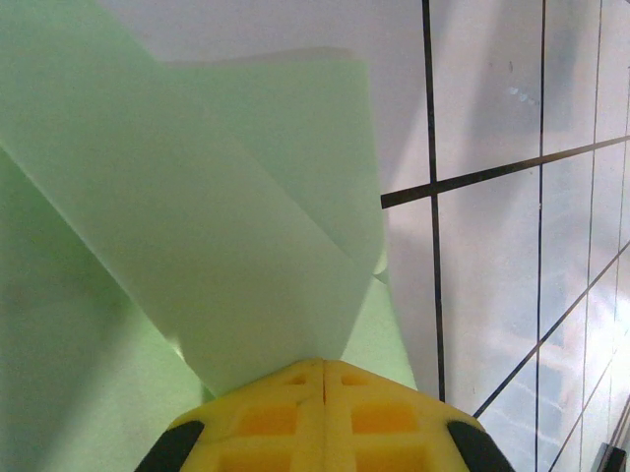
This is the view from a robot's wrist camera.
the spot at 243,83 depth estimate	0.076 m
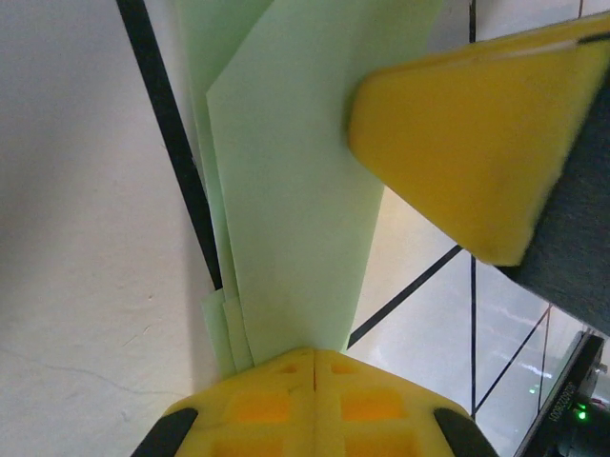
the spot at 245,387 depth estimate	0.072 m
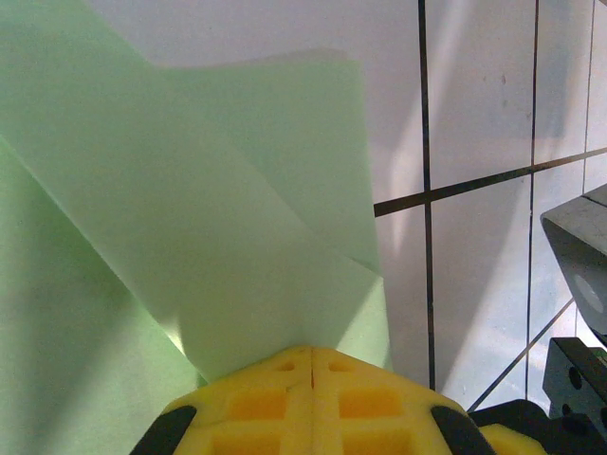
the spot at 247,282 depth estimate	0.080 m
